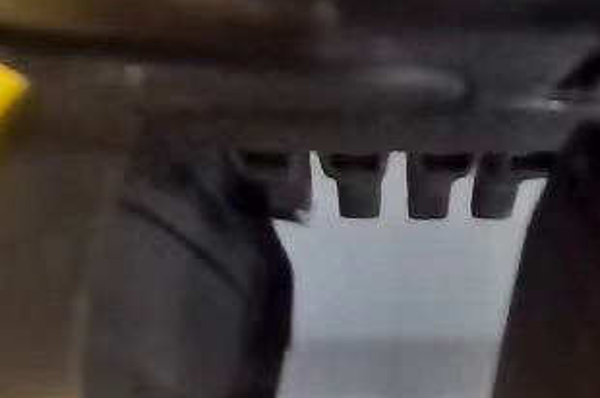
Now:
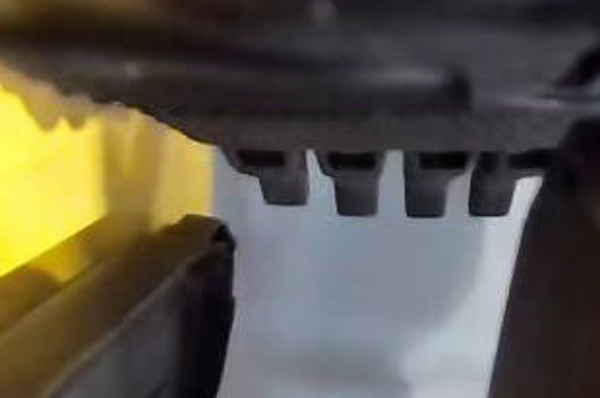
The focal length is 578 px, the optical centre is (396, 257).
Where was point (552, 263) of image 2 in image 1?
on the gripper
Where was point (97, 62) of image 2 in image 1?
on the gripper
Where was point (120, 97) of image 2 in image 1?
on the gripper
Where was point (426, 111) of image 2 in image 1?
on the gripper
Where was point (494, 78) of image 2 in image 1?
on the gripper
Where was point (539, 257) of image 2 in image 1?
on the gripper
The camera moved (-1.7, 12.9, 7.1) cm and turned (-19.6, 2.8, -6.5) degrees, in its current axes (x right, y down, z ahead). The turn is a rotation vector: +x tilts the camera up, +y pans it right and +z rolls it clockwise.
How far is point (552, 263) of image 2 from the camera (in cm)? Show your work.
Match in image 1: it moves with the camera, so can't triangulate
Depth by eye ≈ 6.2 cm
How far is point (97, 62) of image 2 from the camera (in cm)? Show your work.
Match in image 1: it moves with the camera, so can't triangulate
Depth by eye ≈ 5.1 cm
